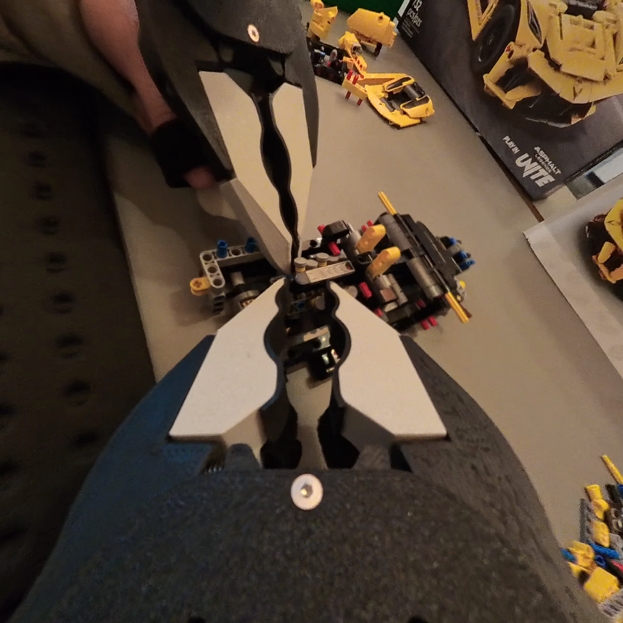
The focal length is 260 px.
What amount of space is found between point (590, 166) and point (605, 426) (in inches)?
12.59

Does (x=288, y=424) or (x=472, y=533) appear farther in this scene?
(x=288, y=424)

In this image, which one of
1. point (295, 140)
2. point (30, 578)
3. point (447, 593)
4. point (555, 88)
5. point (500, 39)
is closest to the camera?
point (447, 593)

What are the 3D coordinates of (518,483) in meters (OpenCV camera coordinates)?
(0.043, 0.036, 0.054)

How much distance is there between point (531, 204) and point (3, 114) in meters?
0.56

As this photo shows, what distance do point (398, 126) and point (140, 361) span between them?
0.39 m

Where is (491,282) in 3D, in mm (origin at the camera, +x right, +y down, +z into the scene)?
(193, -31, 280)

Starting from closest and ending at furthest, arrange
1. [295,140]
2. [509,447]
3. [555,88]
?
[509,447], [295,140], [555,88]

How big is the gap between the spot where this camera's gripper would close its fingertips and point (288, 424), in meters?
0.08

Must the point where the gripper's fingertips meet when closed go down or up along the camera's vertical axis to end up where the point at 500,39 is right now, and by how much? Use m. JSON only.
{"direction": "up", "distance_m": 0.358}

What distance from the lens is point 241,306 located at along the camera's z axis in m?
0.15

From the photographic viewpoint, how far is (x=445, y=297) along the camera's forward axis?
180 millimetres

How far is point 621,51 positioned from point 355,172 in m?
0.33

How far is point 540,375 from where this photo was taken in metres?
0.25

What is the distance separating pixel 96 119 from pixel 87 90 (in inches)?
1.06

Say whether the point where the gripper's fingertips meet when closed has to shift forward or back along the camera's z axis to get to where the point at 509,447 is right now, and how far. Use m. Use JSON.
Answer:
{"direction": "back", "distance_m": 0.092}

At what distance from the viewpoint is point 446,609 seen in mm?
37

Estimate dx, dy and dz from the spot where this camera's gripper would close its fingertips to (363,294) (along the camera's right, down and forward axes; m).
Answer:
(0.033, 0.005, 0.007)

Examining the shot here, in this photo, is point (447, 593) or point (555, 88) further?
point (555, 88)

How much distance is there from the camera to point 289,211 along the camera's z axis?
0.500 feet

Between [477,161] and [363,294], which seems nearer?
[363,294]

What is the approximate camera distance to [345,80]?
302mm

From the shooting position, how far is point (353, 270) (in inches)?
6.24

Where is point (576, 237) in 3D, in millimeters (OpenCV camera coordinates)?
(306, -86, 302)

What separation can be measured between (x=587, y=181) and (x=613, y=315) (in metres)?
0.41

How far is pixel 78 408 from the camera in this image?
0.11 meters

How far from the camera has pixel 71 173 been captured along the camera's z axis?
14.6 cm
